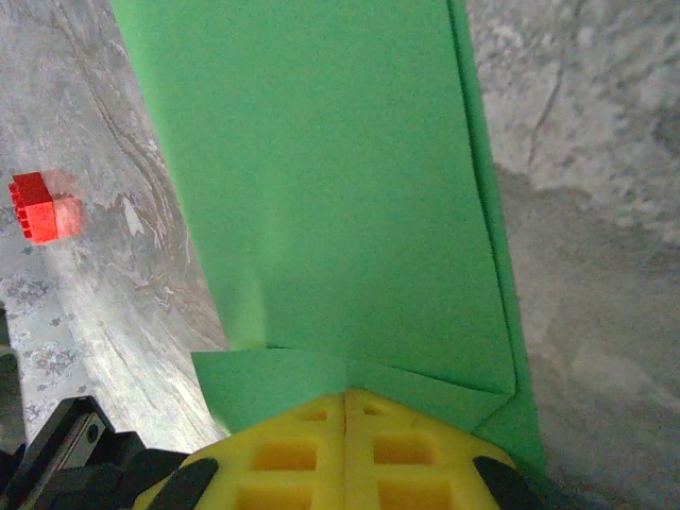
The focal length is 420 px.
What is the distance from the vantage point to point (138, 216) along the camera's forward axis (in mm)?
174

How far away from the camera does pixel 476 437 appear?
6.9 centimetres

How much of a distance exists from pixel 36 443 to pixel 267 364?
84 mm

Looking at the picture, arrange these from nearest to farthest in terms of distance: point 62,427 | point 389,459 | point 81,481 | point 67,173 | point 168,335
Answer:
point 389,459 → point 81,481 → point 62,427 → point 168,335 → point 67,173

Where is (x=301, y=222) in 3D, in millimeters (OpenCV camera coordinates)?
(-8, -7, 87)

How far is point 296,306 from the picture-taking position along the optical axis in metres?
0.10

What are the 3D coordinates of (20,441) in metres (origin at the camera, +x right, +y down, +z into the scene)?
(-0.087, 0.051, 0.112)

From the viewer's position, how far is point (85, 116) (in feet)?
0.62

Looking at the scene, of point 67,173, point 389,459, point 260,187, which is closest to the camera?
point 389,459

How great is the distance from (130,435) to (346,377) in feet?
0.37

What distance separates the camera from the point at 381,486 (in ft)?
0.19

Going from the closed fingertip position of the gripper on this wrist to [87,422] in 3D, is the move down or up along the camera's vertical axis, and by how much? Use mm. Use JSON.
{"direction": "down", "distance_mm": 23}

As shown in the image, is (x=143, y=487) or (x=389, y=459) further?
(x=143, y=487)

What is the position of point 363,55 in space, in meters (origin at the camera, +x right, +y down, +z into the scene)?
(0.003, -0.030, 0.062)

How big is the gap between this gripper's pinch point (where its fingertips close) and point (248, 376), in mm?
39

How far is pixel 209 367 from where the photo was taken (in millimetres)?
126

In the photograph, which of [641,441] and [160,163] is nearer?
[641,441]

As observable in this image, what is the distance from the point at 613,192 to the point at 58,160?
1.033 feet

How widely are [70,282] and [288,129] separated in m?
0.45

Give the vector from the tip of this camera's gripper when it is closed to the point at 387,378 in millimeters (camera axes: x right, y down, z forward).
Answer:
(8, -11, -11)

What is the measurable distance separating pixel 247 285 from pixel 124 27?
0.08 m

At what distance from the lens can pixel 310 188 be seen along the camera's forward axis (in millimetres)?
81

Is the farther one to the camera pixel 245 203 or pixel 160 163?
pixel 160 163

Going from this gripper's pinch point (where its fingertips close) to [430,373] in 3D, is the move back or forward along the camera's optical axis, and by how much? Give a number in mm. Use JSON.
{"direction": "back", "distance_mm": 20}

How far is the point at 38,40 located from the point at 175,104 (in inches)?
6.35

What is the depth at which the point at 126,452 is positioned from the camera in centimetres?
15.4

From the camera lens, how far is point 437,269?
65mm
